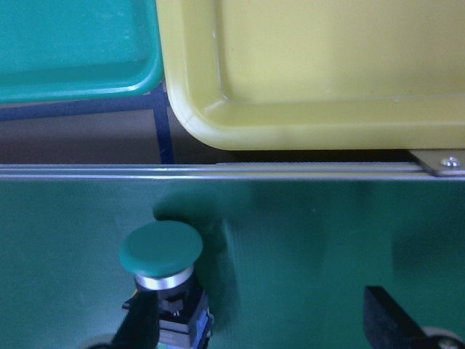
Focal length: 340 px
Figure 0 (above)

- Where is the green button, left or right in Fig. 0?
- left
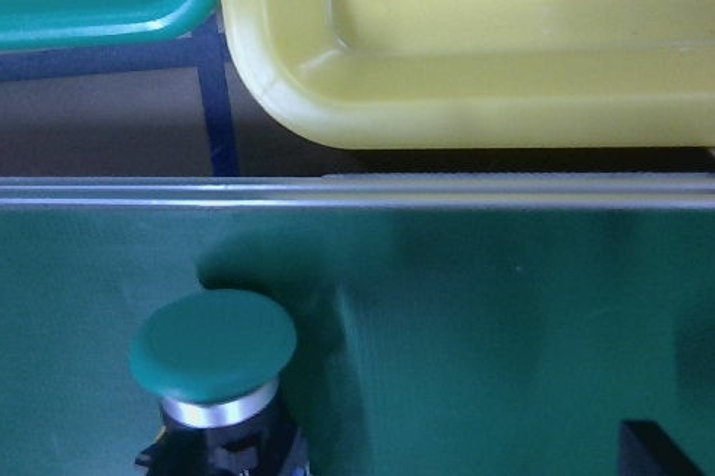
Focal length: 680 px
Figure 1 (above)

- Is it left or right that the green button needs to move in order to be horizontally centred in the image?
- right
